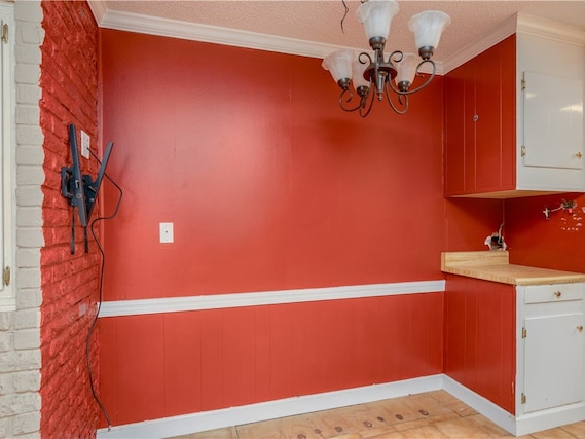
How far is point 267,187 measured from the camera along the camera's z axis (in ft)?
7.25

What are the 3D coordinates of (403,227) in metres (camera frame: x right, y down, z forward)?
(0.79, 0.06, 2.47)

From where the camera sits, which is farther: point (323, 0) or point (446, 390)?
point (446, 390)

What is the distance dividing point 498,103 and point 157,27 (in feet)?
6.72

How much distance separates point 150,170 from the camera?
2.04 m

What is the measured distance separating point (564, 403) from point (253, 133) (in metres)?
2.50

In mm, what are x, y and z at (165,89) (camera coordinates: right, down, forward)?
(-732, -746, 2059)

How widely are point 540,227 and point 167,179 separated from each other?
2457 mm

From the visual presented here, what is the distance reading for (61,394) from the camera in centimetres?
145

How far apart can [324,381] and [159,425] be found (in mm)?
1008

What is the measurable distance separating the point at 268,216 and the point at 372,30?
125cm

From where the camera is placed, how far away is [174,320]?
6.79ft

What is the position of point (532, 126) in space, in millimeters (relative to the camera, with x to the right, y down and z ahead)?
(1399, -540, 1992)

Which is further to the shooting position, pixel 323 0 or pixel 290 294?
pixel 290 294

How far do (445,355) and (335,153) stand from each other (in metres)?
1.67

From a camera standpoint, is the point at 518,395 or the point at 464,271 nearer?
the point at 518,395

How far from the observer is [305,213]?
7.48ft

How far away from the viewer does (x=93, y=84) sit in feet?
6.19

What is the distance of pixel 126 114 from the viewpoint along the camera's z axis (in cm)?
201

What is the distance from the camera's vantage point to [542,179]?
79.0 inches

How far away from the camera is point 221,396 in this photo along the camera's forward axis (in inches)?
84.1
